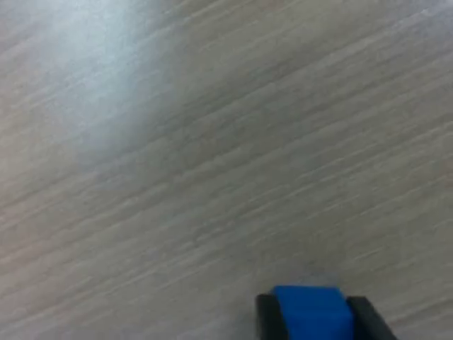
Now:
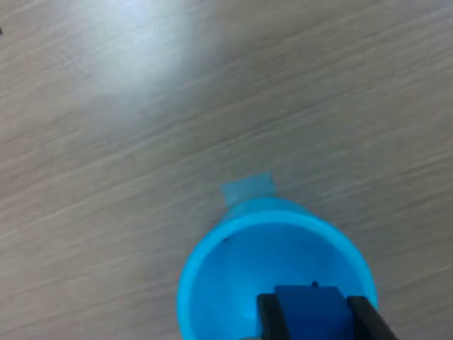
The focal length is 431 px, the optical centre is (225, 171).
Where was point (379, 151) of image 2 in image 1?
out of view
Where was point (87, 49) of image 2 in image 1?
out of view
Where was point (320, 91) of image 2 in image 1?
[70, 279]
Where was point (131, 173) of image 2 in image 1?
out of view
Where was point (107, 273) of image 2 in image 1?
out of view
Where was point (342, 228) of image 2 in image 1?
out of view
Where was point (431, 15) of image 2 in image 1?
[215, 163]
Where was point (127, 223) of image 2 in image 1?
out of view
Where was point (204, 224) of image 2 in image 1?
out of view
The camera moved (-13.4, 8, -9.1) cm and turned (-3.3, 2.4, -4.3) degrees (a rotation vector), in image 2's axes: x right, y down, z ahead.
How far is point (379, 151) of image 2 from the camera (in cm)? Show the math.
Same point in image 1: out of view, so can't triangulate
Depth by eye ≈ 27.6 cm
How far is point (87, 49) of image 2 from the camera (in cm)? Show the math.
Same point in image 1: out of view, so can't triangulate
Depth by eye ≈ 27.5 cm
